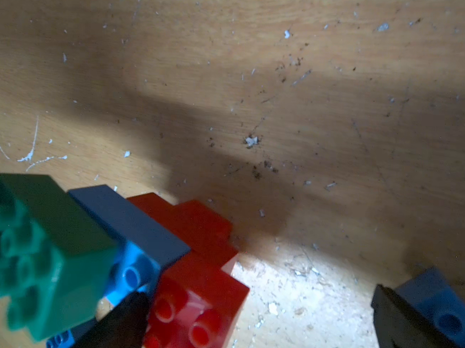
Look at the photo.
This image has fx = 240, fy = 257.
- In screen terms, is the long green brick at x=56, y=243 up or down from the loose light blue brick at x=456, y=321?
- Up.
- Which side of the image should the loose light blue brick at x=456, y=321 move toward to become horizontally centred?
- Left.
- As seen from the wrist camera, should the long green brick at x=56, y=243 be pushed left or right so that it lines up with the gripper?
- Right.
